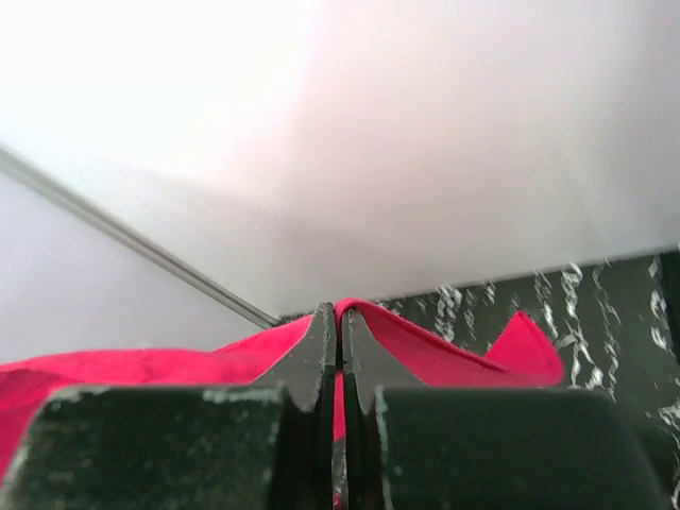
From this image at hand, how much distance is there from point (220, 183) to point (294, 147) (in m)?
0.174

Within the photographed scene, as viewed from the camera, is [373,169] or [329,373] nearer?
[329,373]

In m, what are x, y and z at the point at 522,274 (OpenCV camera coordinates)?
(0.305, 0.026, 0.712)

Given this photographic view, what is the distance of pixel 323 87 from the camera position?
48.9 centimetres

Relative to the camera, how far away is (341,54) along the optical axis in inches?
17.69

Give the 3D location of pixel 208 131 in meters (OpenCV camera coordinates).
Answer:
(-0.193, -0.183, 0.590)

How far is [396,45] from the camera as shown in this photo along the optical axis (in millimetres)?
427

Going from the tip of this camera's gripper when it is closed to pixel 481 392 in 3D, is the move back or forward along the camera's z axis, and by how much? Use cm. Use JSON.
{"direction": "back", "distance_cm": 11.5}

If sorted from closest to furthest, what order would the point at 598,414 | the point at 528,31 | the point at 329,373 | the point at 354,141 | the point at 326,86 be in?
the point at 598,414 → the point at 329,373 → the point at 528,31 → the point at 326,86 → the point at 354,141

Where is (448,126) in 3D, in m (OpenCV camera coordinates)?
(0.125, -0.159, 0.497)

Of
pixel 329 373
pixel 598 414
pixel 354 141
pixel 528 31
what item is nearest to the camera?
pixel 598 414

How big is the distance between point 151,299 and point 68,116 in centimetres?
42.7

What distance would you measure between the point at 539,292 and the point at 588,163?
0.247m

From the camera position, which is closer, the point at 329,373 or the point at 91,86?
the point at 329,373

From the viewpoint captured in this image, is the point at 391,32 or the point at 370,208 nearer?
the point at 391,32

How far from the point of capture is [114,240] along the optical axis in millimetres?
882

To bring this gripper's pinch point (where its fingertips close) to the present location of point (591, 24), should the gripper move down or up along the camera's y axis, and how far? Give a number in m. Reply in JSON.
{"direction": "up", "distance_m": 0.231}

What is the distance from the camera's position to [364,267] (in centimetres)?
81.4

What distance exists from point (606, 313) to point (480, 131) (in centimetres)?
32.6

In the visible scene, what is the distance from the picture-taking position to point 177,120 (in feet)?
1.917

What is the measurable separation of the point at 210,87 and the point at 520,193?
428mm

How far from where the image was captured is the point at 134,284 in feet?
2.955

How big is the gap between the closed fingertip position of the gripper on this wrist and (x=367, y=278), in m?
0.702

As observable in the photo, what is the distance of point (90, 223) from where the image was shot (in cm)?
85.2

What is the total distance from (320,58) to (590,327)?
51.3 centimetres

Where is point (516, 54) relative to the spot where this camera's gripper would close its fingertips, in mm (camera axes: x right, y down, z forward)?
(173, -222, 259)

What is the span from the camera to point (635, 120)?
17.22 inches
